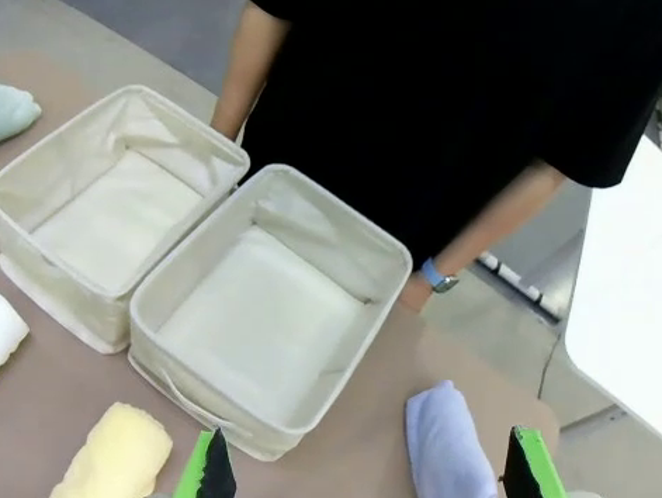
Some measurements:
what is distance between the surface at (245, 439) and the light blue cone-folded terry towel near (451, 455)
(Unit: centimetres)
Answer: 22.9
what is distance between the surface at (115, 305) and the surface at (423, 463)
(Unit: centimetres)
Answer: 39.2
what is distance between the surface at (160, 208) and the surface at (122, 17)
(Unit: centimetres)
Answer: 214.0
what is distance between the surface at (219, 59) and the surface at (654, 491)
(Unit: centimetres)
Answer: 297.3
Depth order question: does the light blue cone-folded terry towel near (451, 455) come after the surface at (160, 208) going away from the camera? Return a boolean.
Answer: false
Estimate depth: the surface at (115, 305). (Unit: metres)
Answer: 0.481
